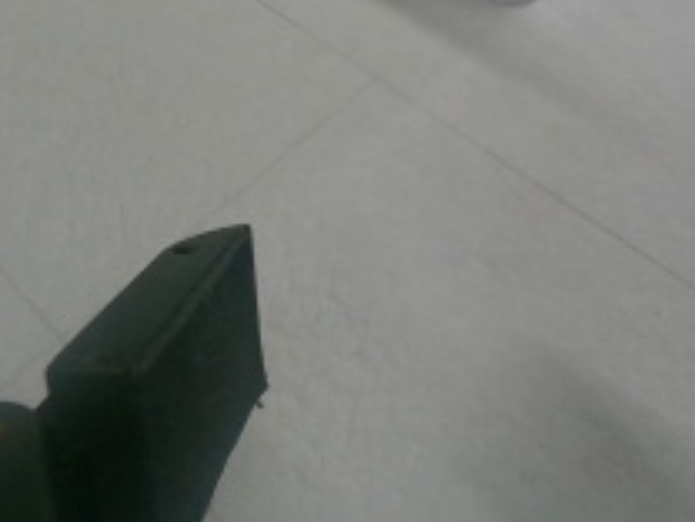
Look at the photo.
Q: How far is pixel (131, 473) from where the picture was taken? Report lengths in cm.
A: 7.1 centimetres
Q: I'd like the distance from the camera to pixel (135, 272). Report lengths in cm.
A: 16.6 centimetres
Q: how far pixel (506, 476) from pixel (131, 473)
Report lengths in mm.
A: 81 millimetres
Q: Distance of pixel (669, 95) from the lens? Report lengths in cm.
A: 16.7 centimetres
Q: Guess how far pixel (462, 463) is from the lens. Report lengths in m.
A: 0.135 metres
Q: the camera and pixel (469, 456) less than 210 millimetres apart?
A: yep
